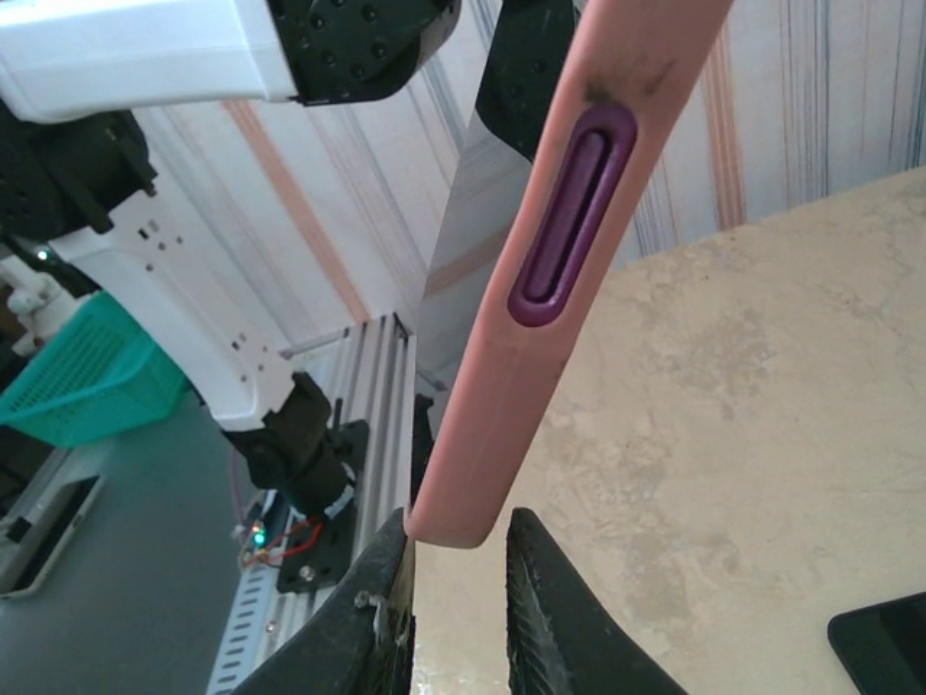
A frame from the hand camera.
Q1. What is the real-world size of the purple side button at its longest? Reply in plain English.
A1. The maximum extent of the purple side button is roughly 24 mm.

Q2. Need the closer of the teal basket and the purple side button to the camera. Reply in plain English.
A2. Of the purple side button and the teal basket, the one nearer the lens is the purple side button.

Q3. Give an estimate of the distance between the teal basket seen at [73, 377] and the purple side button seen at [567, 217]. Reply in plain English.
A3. A straight line from the teal basket to the purple side button would be 1114 mm long.

